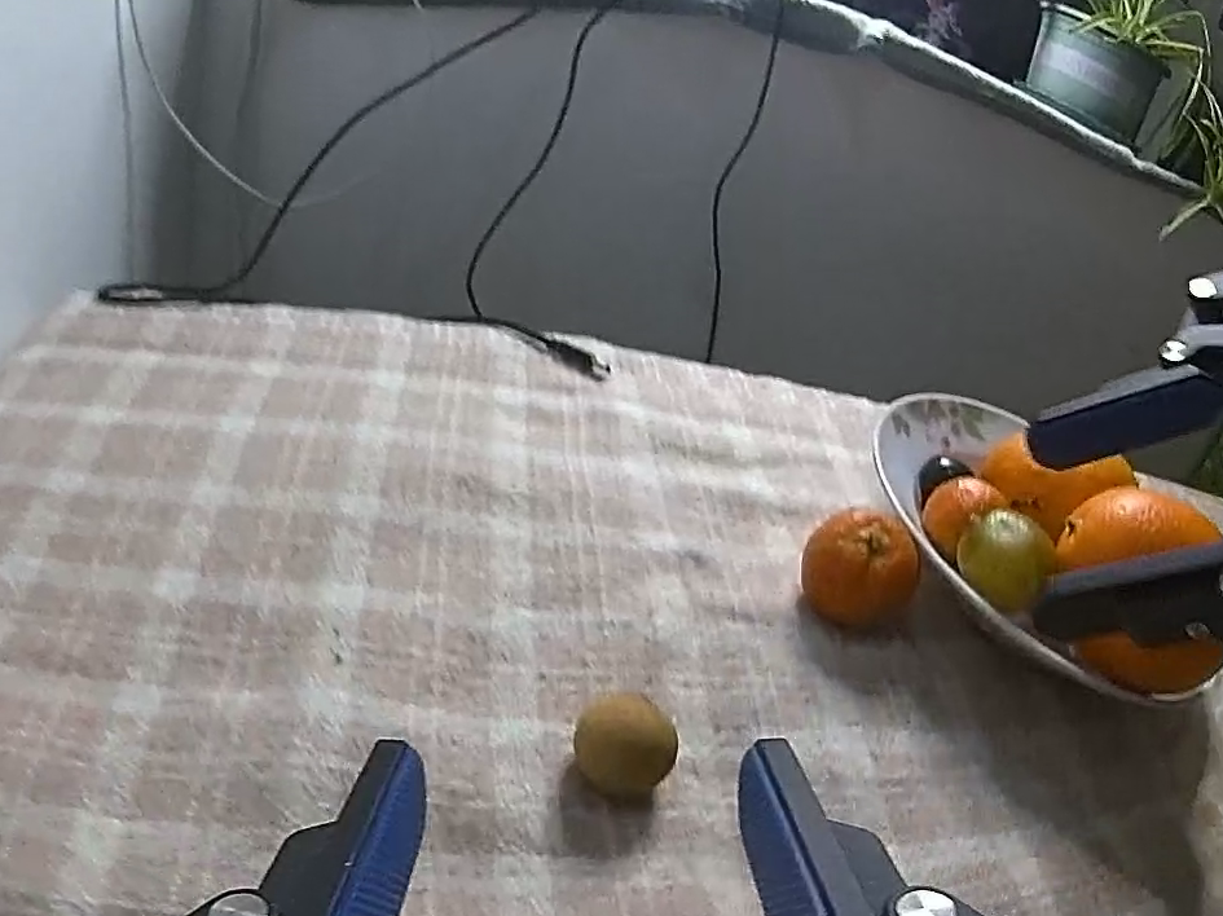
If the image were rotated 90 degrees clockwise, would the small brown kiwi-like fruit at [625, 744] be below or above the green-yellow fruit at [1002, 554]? above
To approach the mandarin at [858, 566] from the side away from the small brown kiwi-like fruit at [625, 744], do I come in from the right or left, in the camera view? right
